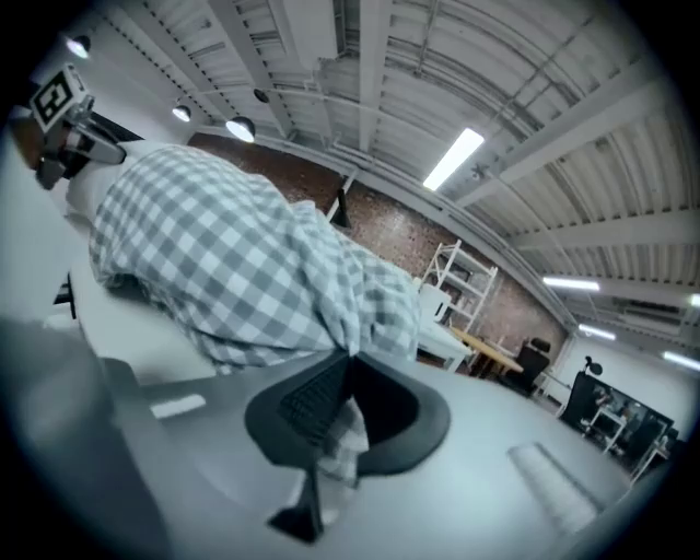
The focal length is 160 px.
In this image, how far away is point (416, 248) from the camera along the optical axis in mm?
2978

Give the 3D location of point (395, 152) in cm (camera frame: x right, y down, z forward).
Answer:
(75.1, -210.7, 246.3)

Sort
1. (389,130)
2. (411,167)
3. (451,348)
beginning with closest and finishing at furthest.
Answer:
(451,348), (389,130), (411,167)

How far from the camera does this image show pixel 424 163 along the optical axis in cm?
235.1

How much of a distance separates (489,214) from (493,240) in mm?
508

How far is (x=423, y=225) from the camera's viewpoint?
116.52 inches

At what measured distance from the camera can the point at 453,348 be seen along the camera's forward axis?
767 millimetres

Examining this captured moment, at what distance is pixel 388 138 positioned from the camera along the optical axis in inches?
86.81

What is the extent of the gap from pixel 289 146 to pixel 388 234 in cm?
290.4

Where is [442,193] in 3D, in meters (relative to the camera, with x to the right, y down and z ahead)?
(1.697, -1.511, 2.713)

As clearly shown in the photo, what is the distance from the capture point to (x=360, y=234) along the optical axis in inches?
118.25

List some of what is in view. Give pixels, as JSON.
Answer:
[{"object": "checked cloth", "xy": [242, 264]}]

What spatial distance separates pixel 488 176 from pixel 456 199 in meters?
0.833

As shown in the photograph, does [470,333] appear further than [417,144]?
Yes

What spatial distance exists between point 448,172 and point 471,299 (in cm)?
214.5

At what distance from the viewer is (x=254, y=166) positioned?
3.046 metres

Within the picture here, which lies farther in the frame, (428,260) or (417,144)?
(428,260)

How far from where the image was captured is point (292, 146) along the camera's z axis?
282.7cm
